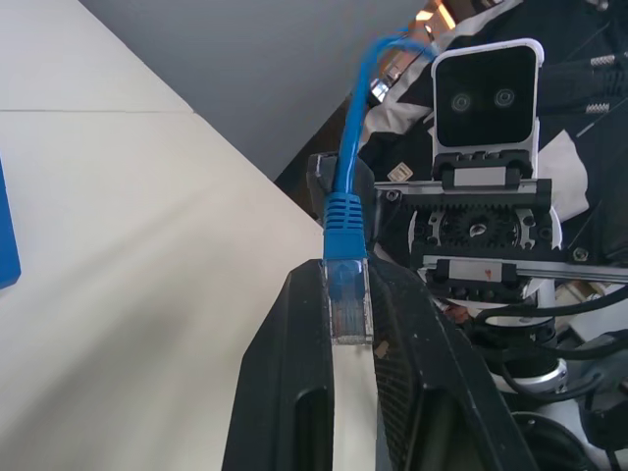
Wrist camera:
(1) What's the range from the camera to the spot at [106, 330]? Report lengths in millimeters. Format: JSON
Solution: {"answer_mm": 229}
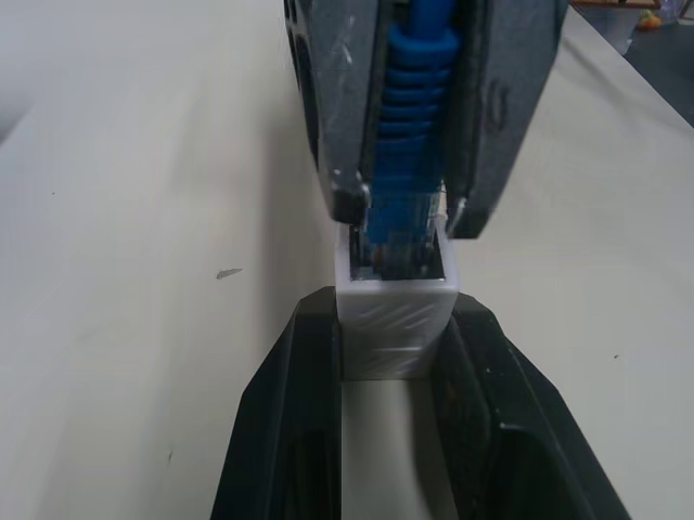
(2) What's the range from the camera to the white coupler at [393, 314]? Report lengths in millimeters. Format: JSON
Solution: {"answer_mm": 73}
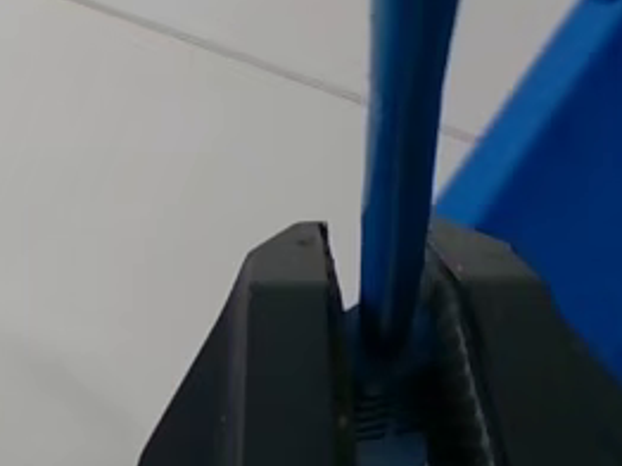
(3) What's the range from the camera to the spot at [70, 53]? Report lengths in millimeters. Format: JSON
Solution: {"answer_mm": 403}
